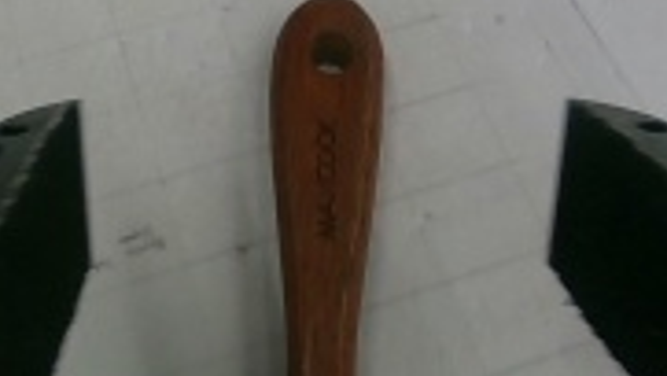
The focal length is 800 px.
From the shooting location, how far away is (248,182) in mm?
169

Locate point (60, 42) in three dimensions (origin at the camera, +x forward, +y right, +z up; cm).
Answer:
(17.8, -6.3, 3.4)

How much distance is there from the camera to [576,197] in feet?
0.33

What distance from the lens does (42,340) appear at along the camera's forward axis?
8.2cm

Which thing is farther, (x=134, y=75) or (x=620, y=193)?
(x=134, y=75)

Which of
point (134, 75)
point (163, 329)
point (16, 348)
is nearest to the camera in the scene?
point (16, 348)

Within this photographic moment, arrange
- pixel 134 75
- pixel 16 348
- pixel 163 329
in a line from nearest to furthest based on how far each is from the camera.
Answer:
pixel 16 348
pixel 163 329
pixel 134 75

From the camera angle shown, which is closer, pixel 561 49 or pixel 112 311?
pixel 112 311

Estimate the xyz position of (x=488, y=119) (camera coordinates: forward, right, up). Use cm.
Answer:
(17.8, 3.3, 1.5)

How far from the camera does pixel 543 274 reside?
0.544 feet

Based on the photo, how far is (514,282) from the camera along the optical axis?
165 mm

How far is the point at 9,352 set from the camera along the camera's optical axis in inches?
2.87

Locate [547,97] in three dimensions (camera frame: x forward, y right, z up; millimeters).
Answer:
(182, 46, 20)

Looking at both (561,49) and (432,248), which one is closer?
(432,248)

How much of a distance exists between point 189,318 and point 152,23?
0.229 ft

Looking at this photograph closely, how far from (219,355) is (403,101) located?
6.8 cm

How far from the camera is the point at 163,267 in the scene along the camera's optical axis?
16.0 centimetres

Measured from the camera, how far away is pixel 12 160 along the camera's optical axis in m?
0.08

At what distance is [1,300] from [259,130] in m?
0.10

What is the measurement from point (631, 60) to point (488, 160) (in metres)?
0.04

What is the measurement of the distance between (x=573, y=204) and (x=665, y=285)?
1.8 centimetres

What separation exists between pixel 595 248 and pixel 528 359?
68 millimetres

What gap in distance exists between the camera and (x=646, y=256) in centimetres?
8.7
